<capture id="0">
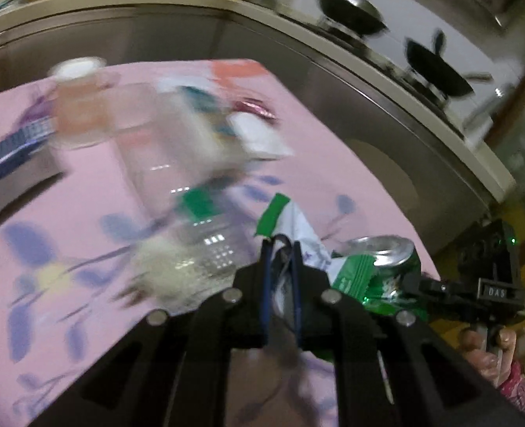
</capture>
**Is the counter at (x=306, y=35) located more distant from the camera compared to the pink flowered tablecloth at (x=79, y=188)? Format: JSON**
{"value": true}

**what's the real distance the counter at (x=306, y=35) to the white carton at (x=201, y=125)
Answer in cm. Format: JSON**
{"value_cm": 59.2}

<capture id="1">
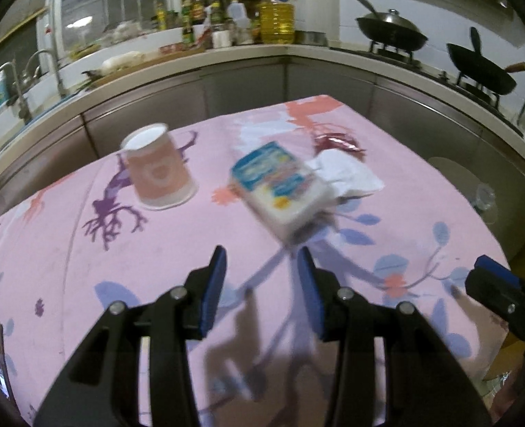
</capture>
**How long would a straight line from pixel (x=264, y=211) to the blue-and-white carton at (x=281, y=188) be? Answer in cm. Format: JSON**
{"value_cm": 2.6}

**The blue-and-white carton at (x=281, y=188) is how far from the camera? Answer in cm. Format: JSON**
{"value_cm": 19.3}

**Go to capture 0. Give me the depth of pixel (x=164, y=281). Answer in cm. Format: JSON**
{"value_cm": 17.3}

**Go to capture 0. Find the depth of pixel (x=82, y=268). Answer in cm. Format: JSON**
{"value_cm": 14.7}

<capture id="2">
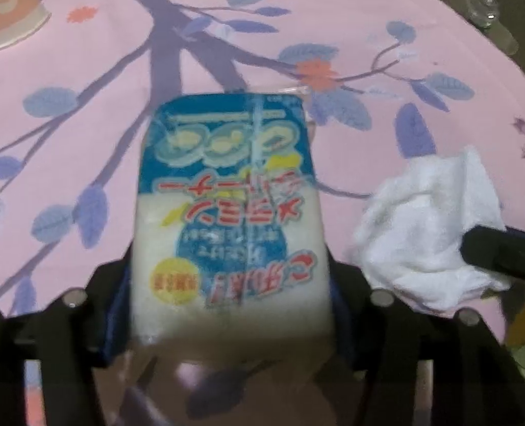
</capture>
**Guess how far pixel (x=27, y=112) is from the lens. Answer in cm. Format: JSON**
{"value_cm": 14.7}

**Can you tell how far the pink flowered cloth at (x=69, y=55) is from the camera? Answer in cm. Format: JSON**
{"value_cm": 17.1}

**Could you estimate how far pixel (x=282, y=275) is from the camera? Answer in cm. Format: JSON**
{"value_cm": 9.5}

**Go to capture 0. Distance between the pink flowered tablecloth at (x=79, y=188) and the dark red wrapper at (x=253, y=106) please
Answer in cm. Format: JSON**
{"value_cm": 24.2}

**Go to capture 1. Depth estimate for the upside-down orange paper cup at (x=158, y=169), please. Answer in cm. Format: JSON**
{"value_cm": 19.5}

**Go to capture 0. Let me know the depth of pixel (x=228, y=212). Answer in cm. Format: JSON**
{"value_cm": 23.3}

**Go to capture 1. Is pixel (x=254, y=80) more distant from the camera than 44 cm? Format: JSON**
{"value": true}

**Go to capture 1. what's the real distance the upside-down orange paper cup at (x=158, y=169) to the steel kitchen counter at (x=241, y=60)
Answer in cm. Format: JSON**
{"value_cm": 62.4}

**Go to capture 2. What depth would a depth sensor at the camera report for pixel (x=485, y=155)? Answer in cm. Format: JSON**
{"value_cm": 16.8}

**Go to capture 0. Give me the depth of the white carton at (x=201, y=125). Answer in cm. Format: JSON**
{"value_cm": 21.8}

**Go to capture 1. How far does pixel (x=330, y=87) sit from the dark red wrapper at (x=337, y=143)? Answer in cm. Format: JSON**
{"value_cm": 53.7}

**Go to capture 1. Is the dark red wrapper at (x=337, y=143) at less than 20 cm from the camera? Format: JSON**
{"value": false}

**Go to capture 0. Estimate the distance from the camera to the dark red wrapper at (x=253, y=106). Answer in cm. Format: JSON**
{"value_cm": 30.9}

